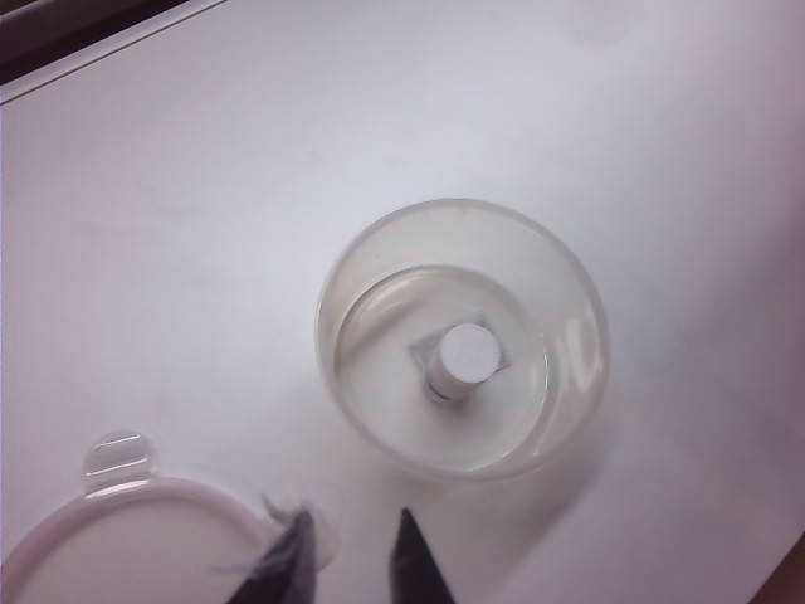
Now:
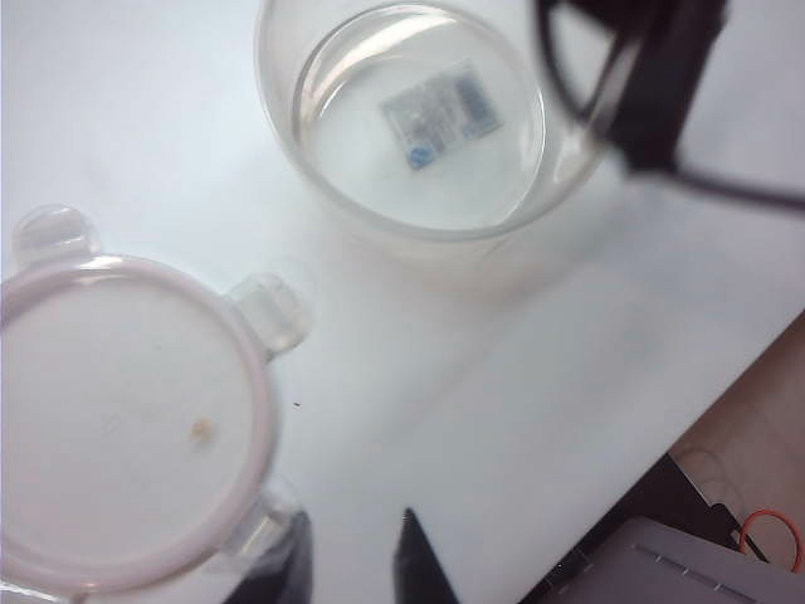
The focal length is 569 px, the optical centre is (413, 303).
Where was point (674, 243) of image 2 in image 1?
[669, 474]
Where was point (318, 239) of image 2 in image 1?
[349, 464]
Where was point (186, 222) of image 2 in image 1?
[235, 447]
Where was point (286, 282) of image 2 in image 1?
[317, 504]
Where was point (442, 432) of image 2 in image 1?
out of view
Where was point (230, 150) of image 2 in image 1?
[280, 383]
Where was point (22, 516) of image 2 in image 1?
out of view
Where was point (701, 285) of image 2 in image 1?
[697, 515]
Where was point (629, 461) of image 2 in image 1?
out of view
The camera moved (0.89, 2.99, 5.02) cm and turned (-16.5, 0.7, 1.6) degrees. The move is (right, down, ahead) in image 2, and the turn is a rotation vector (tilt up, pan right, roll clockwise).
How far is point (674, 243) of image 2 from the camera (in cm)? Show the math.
In image 1: (669, 474)
Lens distortion: small
Without the rotation = (669, 474) rotated by (16.5, -0.7, -1.6) degrees = (653, 298)
Parallax in y = 298 - 243 = 55 px
Pixels from centre = 298 - 303 = -5 px
Depth = (focal length * move down - pixels from centre * move ahead) / parallax = (569 * 2.99 - (-5) * 5.02) / 55 = (1701.31 - (-25.1)) / 55 = 1726.41 / 55 = 31.4 cm
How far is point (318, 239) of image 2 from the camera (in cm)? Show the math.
In image 1: (349, 464)
Lens distortion: small
Without the rotation = (349, 464) rotated by (16.5, -0.7, -1.6) degrees = (347, 298)
Parallax in y = 298 - 239 = 59 px
Pixels from centre = 298 - 303 = -5 px
Depth = (focal length * move down - pixels from centre * move ahead) / parallax = (569 * 2.99 - (-5) * 5.02) / 59 = (1701.31 - (-25.1)) / 59 = 1726.41 / 59 = 29.3 cm
